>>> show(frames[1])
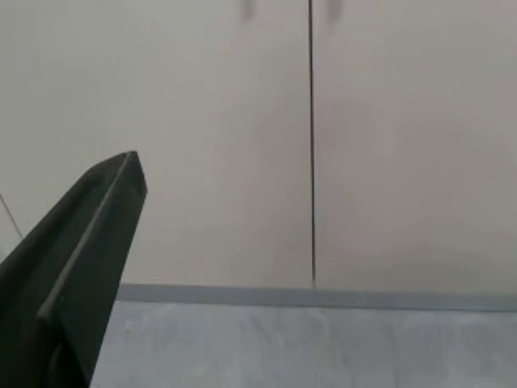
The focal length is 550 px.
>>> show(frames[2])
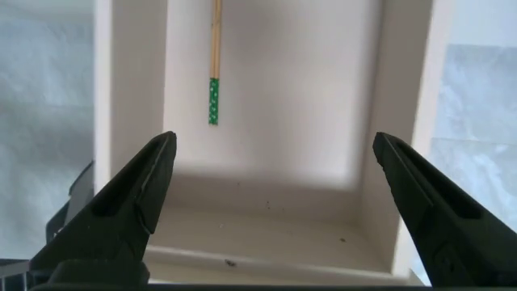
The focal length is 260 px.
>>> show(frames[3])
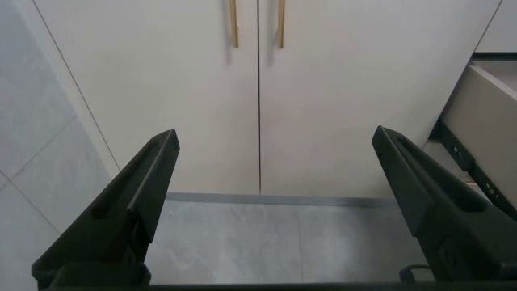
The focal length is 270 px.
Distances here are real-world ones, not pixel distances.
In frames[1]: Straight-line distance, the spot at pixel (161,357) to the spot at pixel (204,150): 37.0 centimeters.
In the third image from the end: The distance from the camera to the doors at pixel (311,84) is 56.8 centimeters.
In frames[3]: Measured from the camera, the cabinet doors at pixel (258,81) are 54.7 centimeters away.
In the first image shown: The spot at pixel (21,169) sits 68.6 centimeters from the camera.
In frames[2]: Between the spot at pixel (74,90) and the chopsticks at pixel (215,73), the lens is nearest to the chopsticks at pixel (215,73).
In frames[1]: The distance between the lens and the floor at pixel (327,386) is 77.4 centimeters.
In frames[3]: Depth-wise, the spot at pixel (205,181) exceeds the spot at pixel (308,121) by 14.8 centimeters.
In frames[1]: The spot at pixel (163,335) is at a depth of 86.8 centimeters.
